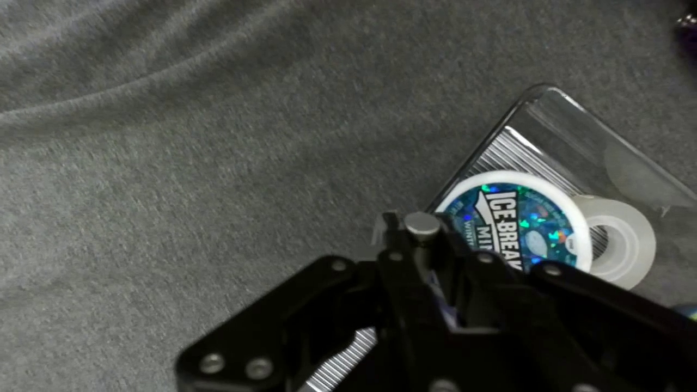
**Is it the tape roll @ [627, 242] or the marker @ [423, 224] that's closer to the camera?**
the marker

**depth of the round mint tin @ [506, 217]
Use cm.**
about 20.4 centimetres

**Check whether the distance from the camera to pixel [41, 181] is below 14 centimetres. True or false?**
false

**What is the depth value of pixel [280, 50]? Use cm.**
about 23.4 centimetres

